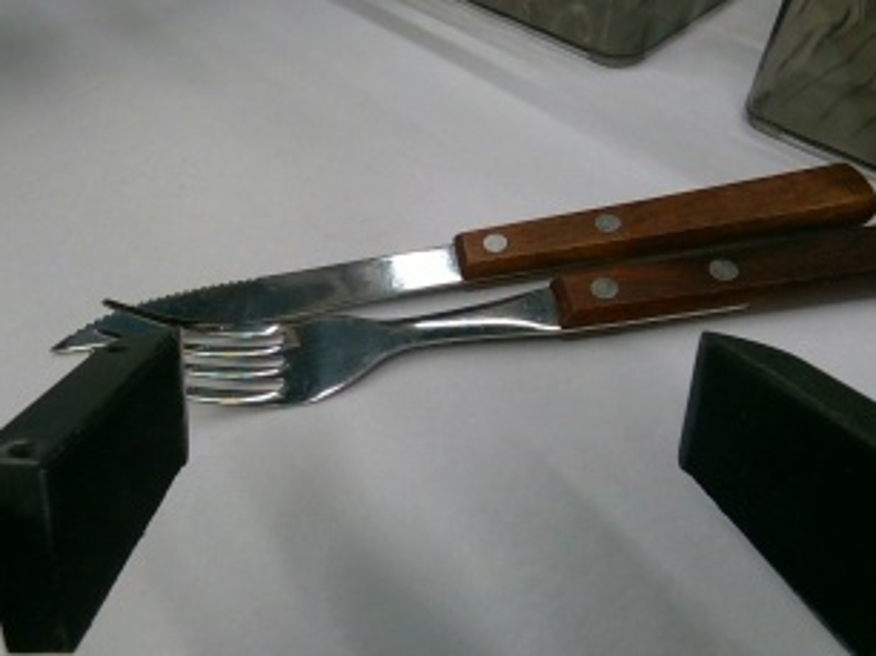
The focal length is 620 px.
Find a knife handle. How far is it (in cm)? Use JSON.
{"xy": [820, 196], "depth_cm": 14.2}
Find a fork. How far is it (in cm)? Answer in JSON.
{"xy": [276, 362], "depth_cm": 14.9}
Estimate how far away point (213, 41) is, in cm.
25.5
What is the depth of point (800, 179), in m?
0.146
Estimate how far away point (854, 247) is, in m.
0.137
